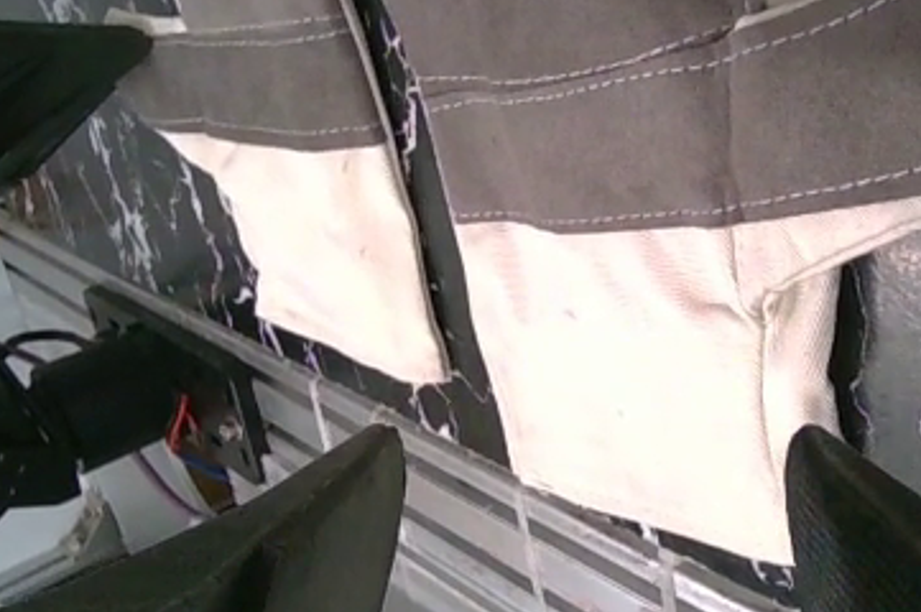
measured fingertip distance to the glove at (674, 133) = 9.3 centimetres
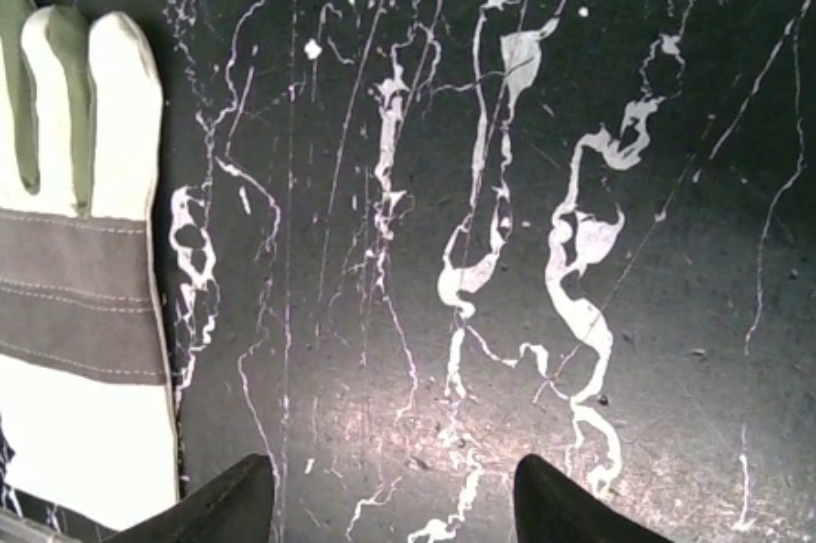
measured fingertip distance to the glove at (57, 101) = 25.7 centimetres
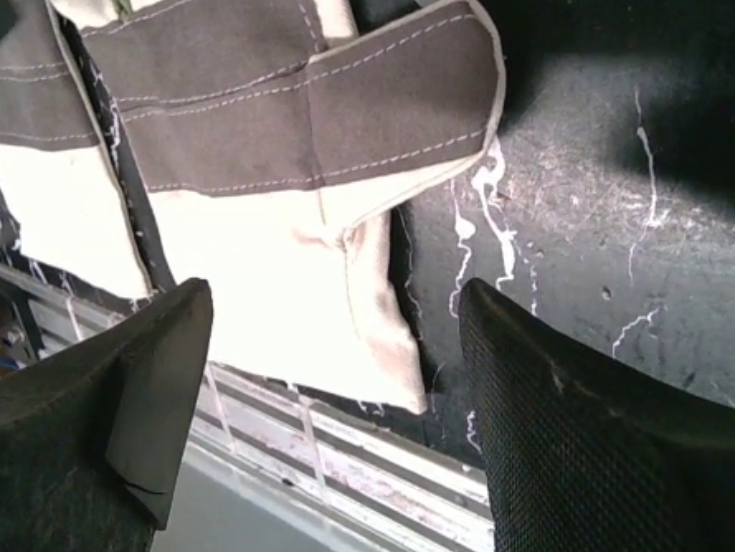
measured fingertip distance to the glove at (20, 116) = 24.9 centimetres
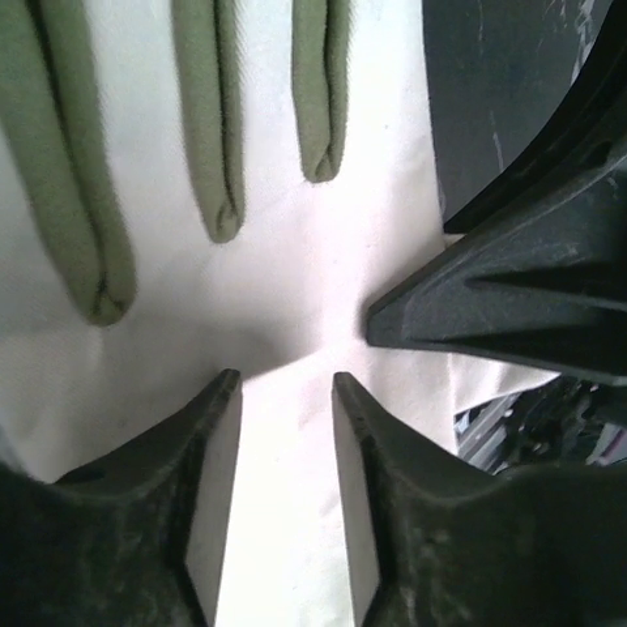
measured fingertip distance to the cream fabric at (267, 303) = 2.3 centimetres
